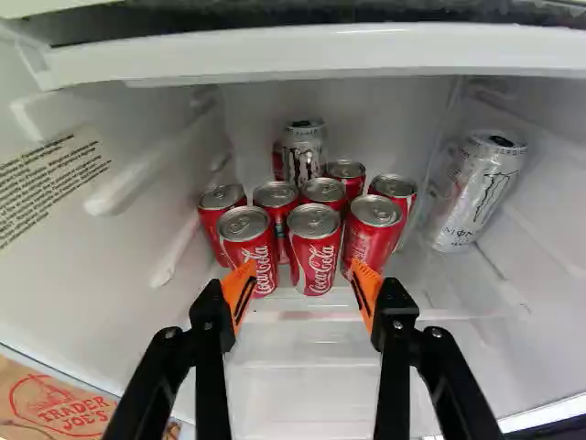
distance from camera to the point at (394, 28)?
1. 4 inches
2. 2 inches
1
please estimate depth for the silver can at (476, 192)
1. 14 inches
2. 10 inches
2
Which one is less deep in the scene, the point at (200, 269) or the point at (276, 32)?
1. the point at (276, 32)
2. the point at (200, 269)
1
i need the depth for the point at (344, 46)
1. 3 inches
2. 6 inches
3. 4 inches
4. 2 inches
3
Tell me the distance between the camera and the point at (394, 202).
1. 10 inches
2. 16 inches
1
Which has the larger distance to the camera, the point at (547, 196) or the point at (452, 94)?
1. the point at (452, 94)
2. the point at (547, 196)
1
